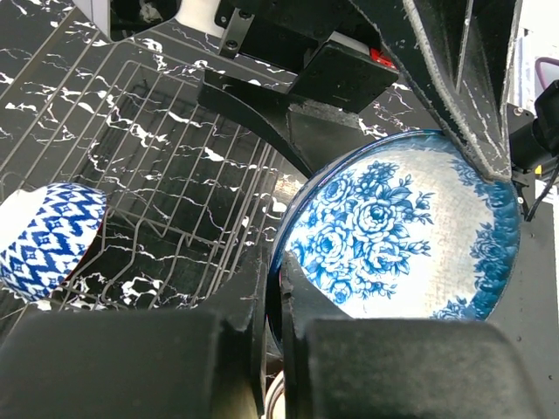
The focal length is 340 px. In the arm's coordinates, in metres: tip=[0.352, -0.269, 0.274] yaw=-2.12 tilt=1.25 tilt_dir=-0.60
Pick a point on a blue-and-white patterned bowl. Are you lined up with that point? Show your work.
Blue-and-white patterned bowl: pixel (398, 231)
Spot straight below the gripper: (276, 256)
Offset right in the image ≈ 0.059 m
Offset up in the image ≈ 0.015 m
Image right, in the arm's axes = (cos(yaw), sin(yaw)) = (cos(-2.12), sin(-2.12)) = (-0.522, -0.853)
Image up, in the arm's axes = (-sin(yaw), cos(yaw)) = (0.853, -0.522)
Move = offset right × image right + offset up × image up = 0.059 × (-0.522, -0.853) + 0.015 × (0.853, -0.522) = (-0.018, -0.058) m
New position = tip + move = (0.352, -0.269) + (-0.018, -0.058) = (0.334, -0.327) m
Length of the move = √((-0.018)² + (-0.058)²) = 0.061 m
Lined up (within 0.02 m)? 0.061 ≥ 0.02, so no
